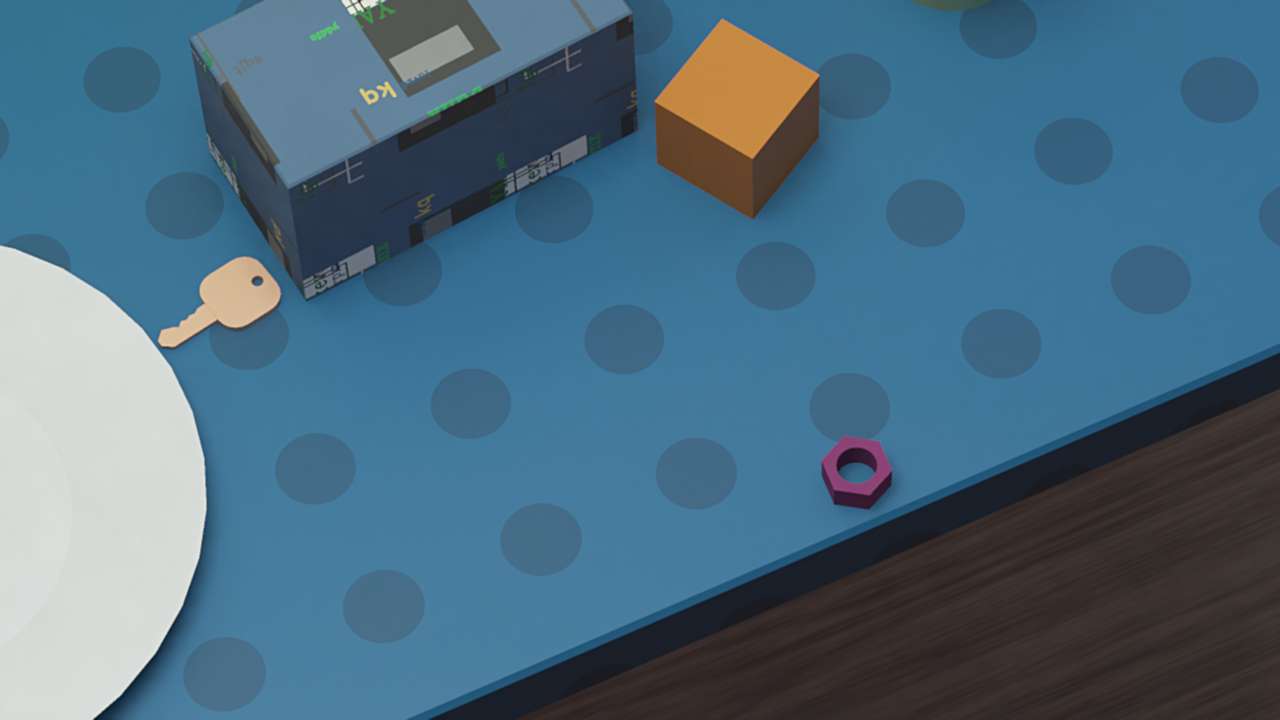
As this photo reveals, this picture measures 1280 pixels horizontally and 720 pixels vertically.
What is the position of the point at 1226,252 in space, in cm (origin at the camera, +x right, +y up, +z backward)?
(18.8, 3.4, -164.9)

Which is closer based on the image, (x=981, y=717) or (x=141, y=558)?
(x=141, y=558)

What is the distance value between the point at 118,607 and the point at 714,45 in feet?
0.862

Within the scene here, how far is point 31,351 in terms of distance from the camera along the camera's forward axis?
163.0cm

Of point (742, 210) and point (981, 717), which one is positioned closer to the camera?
point (742, 210)

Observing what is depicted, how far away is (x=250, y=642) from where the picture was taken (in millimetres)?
1590

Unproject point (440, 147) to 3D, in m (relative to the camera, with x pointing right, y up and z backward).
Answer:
(-0.062, 0.067, -1.616)

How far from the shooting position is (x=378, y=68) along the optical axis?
160.6cm

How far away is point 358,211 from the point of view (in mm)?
1620

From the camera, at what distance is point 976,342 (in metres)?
1.635

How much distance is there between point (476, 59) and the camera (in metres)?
1.607

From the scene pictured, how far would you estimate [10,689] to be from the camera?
61.90 inches

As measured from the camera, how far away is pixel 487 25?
1.613 meters

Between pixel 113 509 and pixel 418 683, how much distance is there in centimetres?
11.1

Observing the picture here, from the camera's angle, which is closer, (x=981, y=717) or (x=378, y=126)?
(x=378, y=126)

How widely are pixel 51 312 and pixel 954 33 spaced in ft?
1.015

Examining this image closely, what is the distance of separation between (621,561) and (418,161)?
0.141m
